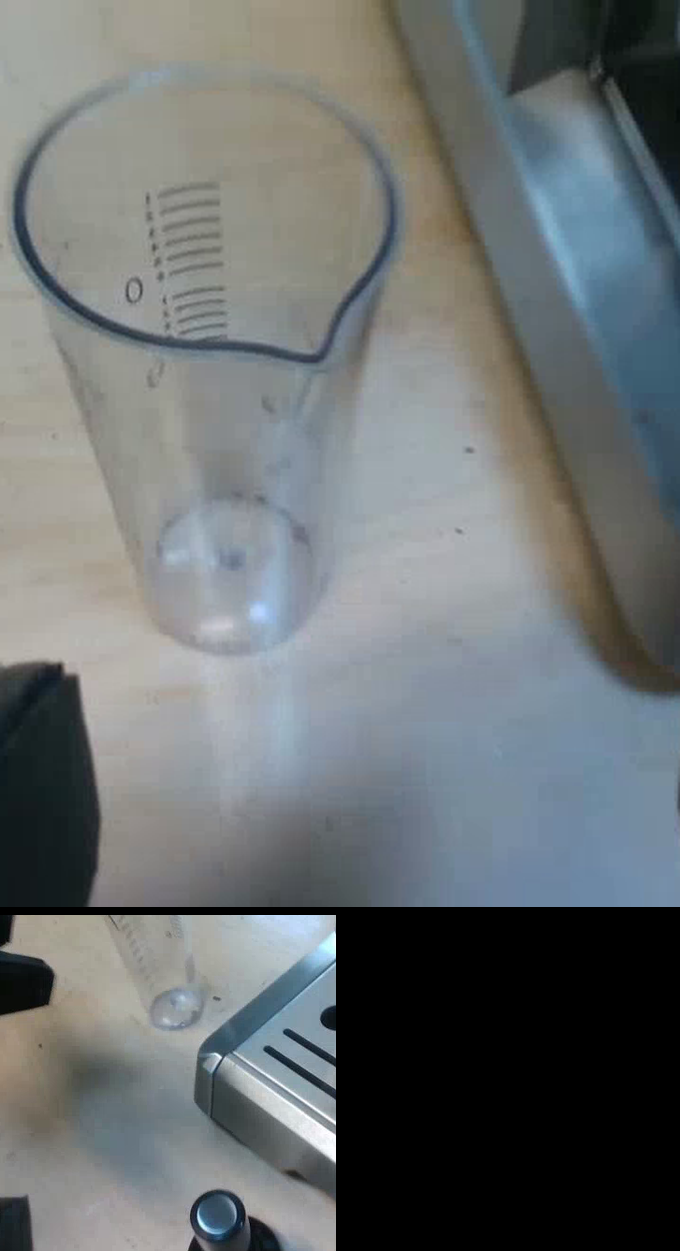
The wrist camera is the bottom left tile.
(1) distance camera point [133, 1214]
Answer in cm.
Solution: 33.1 cm, roughly.
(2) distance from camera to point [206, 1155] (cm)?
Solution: Its depth is about 34.3 cm.
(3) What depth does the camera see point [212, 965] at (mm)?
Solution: Approximately 437 mm.
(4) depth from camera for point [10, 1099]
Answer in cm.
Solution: 40.3 cm, roughly.
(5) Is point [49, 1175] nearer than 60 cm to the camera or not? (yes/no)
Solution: yes
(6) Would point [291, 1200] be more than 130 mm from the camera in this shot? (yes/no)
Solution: yes
